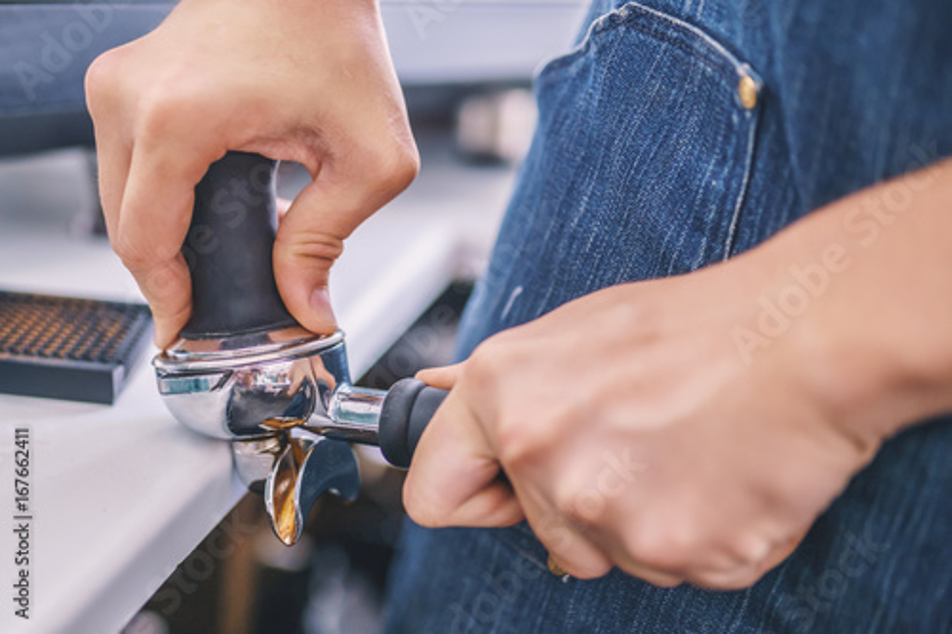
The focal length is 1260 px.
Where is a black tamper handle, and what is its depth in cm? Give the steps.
Position in the image: (235, 250)
Endpoints: (231, 336), (238, 153)
Size in pixels = sqrt((238 - 231)^2 + (336 - 153)^2) = 183 px
Actual size: about 6.5 cm
Distance from the camera = focal length * actual size / size in pixels = 1260 * 6.5 / 183 = 44.8 cm
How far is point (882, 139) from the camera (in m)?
0.37
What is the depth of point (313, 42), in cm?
44.7
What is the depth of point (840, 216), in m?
0.35
